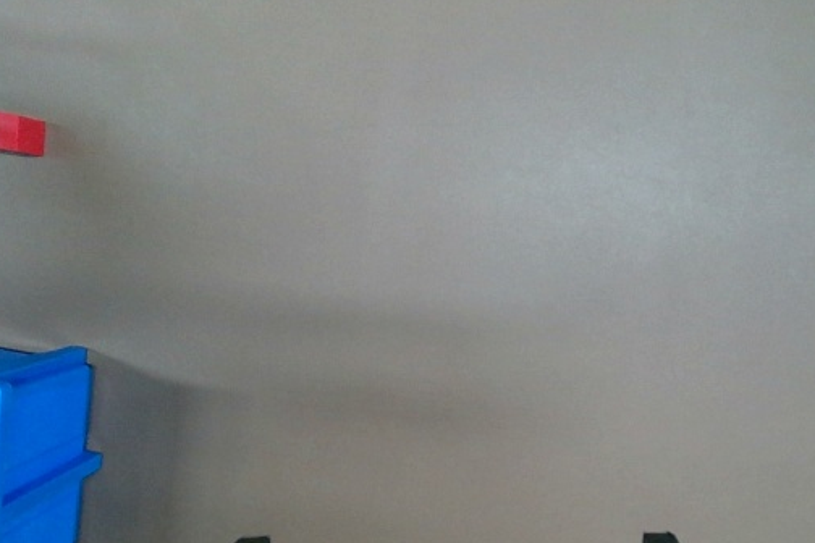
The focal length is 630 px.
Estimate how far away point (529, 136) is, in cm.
63.5
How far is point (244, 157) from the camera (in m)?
0.64
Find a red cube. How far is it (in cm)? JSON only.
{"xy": [12, 134], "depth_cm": 60.4}
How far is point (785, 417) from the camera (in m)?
0.67
